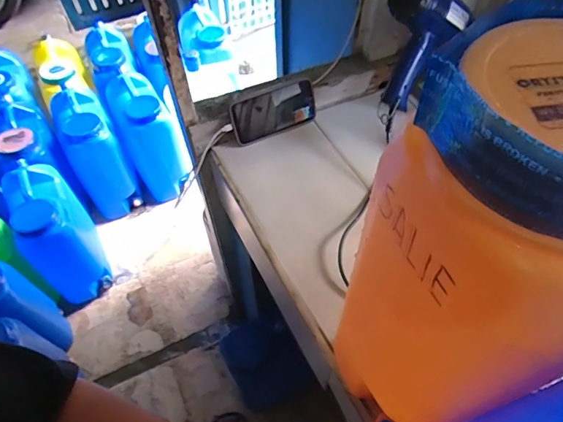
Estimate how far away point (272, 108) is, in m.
0.744
